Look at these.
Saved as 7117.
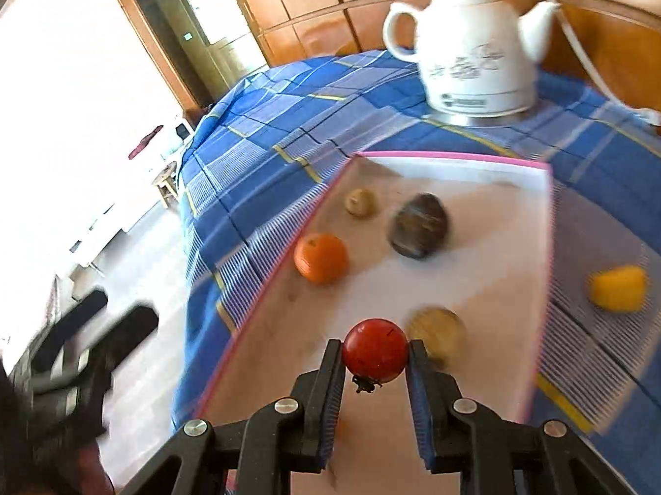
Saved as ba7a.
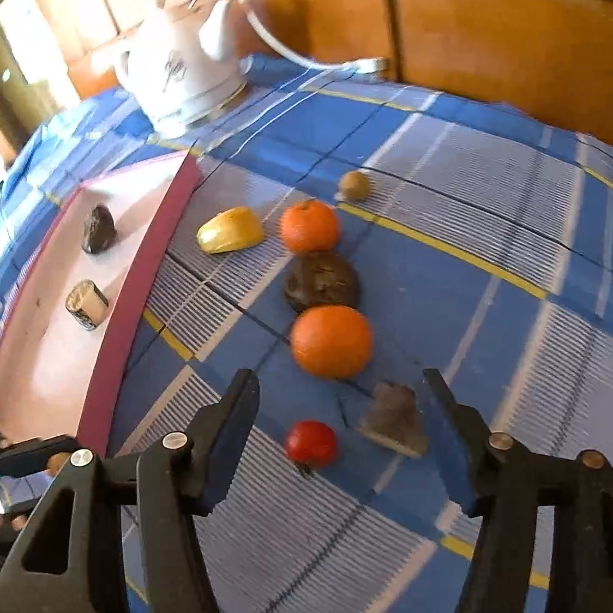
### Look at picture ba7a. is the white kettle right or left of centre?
Left

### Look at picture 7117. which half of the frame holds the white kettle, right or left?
Right

